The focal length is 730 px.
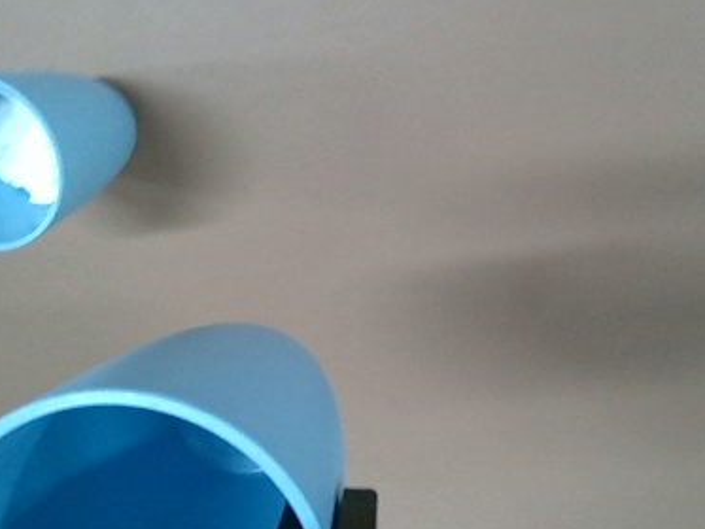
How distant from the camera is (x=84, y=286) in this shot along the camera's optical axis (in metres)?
0.46

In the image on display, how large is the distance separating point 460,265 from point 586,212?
76 mm

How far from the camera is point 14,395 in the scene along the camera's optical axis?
0.50 metres

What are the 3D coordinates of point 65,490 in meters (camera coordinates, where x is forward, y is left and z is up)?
(0.171, 0.066, -0.052)

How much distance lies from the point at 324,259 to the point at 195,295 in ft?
0.28

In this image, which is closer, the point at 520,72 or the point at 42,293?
the point at 520,72

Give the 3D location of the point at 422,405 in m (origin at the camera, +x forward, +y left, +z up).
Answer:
(0.453, -0.044, -0.087)

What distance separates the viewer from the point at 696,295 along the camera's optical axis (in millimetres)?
402

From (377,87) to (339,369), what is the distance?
172 mm

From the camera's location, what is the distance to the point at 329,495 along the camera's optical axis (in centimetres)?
14.9

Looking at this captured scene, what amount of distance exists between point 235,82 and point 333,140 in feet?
0.20

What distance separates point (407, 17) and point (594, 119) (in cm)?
11.2

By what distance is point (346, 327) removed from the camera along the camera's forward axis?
0.44 meters

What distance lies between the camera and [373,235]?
0.42 metres

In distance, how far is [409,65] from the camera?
0.39m

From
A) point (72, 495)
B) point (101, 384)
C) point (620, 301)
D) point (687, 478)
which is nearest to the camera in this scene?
point (101, 384)

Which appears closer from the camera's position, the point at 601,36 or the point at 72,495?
the point at 72,495

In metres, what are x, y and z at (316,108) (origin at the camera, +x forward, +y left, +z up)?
(0.402, 0.019, 0.085)

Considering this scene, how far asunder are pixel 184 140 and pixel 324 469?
0.30 m

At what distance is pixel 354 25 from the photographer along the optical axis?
15.12 inches

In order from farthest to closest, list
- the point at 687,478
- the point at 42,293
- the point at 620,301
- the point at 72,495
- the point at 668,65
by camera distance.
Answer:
the point at 42,293 → the point at 687,478 → the point at 620,301 → the point at 668,65 → the point at 72,495

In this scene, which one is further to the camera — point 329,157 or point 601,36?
point 329,157

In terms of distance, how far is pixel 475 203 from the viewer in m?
0.41
